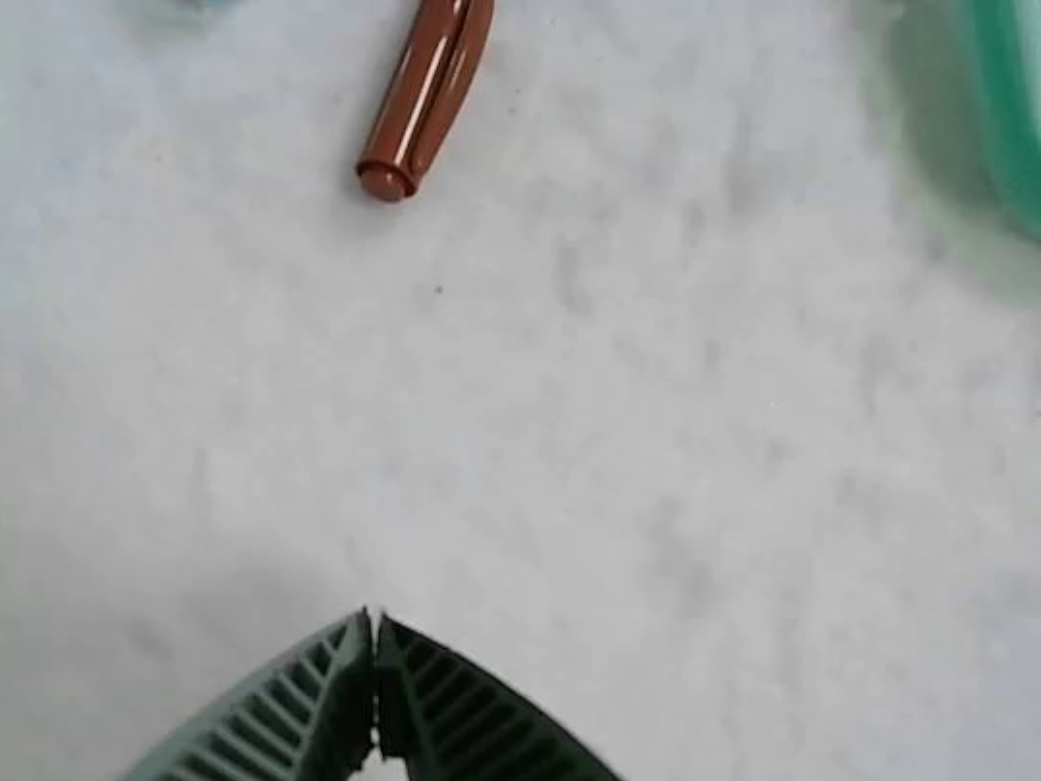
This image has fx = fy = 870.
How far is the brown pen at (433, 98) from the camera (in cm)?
15.1
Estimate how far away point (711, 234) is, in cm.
15.4
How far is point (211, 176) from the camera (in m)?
0.158
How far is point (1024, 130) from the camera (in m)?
0.146
